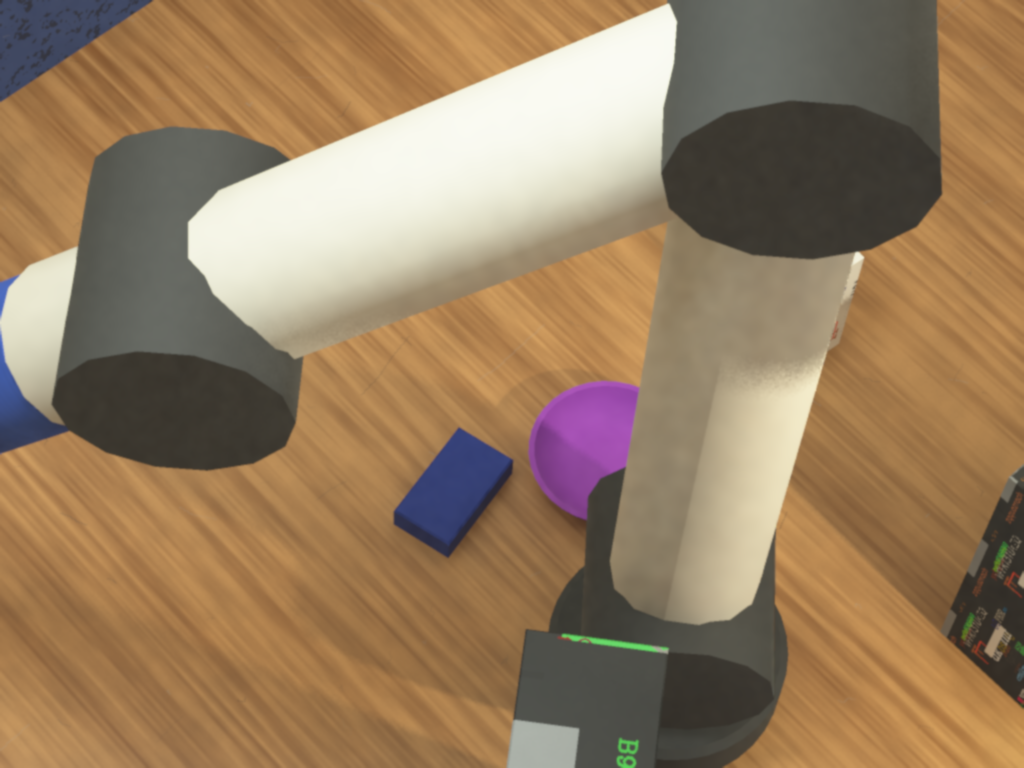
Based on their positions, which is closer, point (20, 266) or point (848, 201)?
point (848, 201)

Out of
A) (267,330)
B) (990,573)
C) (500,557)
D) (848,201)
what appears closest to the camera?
(848,201)

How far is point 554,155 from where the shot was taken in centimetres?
87.4

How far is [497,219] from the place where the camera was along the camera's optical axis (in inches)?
35.12

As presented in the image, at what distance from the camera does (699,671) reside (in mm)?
1187

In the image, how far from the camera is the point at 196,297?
0.943 m

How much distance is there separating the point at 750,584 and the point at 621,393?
22.7 centimetres

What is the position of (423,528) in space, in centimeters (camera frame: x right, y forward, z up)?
(-4.6, 132.9, -7.4)

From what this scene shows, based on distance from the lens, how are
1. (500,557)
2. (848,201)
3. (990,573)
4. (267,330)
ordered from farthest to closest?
(500,557), (990,573), (267,330), (848,201)

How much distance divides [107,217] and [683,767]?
0.453 metres

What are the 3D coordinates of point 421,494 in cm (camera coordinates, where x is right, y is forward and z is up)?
(-4.7, 133.8, -5.7)

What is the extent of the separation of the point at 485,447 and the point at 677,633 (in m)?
0.214

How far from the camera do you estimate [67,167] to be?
145.0 cm

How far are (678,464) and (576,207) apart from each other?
0.203 meters

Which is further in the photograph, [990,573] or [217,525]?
[217,525]

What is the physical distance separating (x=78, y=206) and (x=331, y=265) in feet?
1.793

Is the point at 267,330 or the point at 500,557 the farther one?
the point at 500,557

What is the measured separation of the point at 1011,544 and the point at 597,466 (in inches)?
9.59

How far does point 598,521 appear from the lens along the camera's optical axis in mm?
1229

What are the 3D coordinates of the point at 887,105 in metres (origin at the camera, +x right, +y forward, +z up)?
(0.118, 0.809, 0.087)

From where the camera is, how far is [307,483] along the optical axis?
1.358 meters

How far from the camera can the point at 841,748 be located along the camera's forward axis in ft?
4.251

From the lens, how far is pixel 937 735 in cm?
130.1
